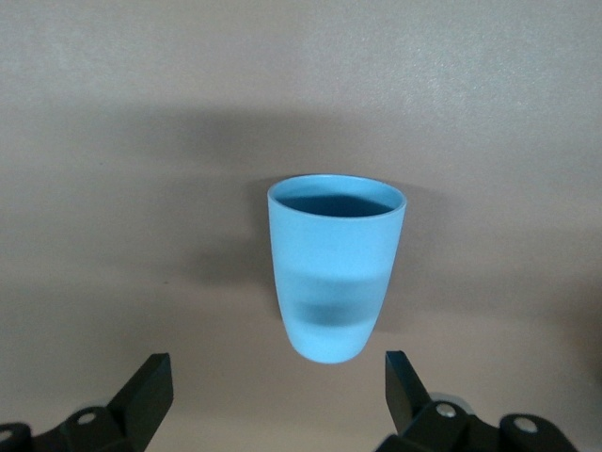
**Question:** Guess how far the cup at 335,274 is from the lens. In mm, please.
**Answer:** Approx. 207 millimeters

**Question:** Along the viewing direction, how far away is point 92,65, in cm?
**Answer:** Approx. 23.0 centimeters

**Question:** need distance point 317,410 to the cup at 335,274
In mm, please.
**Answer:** Approx. 160 millimeters

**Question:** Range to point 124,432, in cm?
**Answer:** Approx. 11.1 centimeters

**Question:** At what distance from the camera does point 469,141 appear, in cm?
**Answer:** Approx. 21.9 centimeters

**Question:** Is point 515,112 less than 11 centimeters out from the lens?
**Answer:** No

